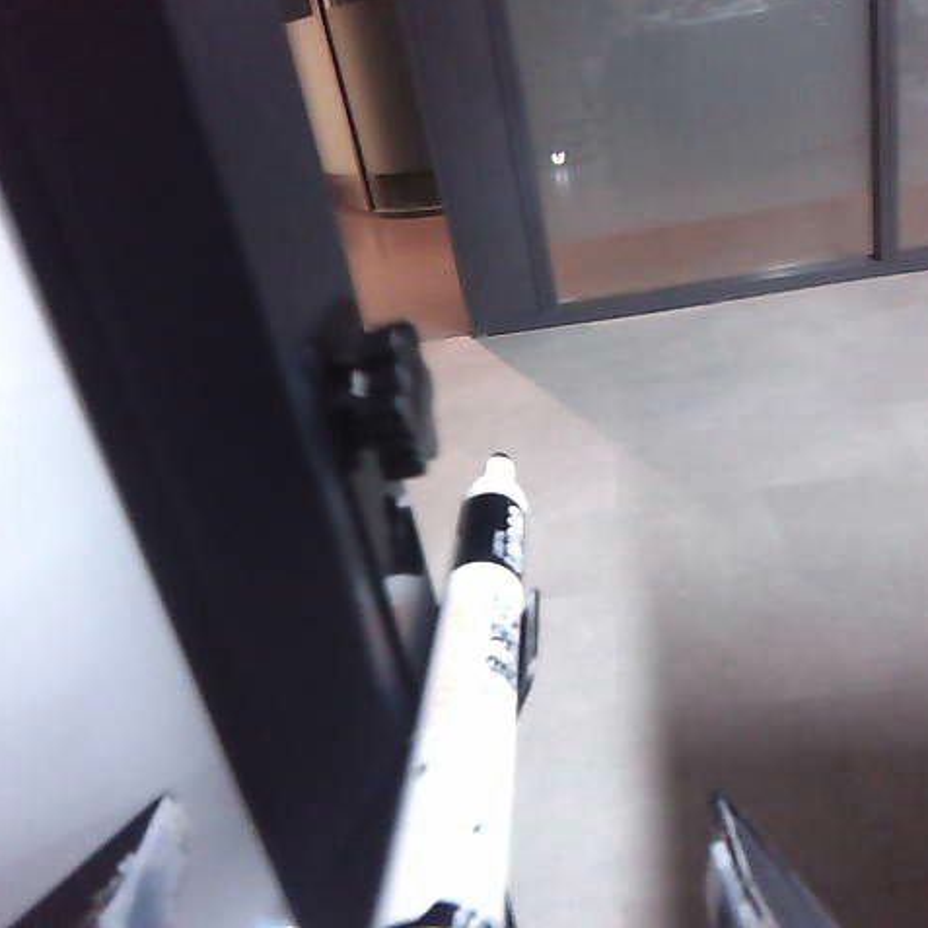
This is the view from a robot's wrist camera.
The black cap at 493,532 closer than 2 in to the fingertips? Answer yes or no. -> No.
